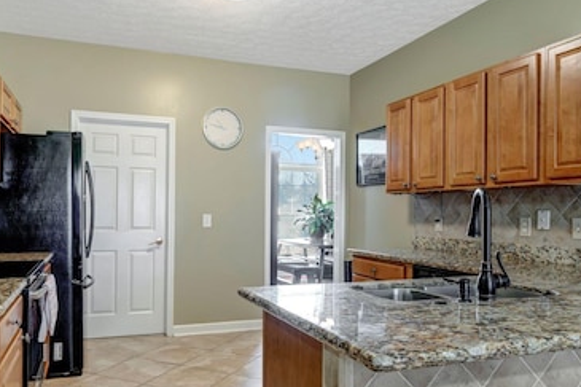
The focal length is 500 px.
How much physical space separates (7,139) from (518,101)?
10.7 feet

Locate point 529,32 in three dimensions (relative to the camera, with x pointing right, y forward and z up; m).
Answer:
(1.53, 3.37, 1.02)

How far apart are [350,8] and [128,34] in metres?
1.85

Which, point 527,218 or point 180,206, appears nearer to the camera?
point 527,218

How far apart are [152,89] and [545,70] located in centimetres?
325

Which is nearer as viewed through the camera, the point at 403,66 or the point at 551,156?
the point at 551,156

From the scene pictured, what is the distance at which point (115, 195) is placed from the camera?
14.9 feet

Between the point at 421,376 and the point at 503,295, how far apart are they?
0.97 m

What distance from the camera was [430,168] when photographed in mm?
3577

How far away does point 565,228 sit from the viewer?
9.72 ft

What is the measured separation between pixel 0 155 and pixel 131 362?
1.76m

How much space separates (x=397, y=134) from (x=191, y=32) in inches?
74.1

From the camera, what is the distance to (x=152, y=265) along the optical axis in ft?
15.2

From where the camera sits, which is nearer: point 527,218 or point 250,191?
point 527,218

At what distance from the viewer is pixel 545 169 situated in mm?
2728

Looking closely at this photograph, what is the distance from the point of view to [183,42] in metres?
4.45

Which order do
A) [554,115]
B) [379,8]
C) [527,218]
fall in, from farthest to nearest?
1. [379,8]
2. [527,218]
3. [554,115]

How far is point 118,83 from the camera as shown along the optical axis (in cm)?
453

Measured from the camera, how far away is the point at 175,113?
4.72 m

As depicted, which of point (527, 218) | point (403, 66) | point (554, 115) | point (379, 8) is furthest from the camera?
point (403, 66)

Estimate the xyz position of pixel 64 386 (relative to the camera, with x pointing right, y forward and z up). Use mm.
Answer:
(-1510, 3160, -1287)

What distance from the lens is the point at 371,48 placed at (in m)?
4.68

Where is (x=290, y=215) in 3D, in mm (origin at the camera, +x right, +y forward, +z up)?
(-6, 7460, -353)
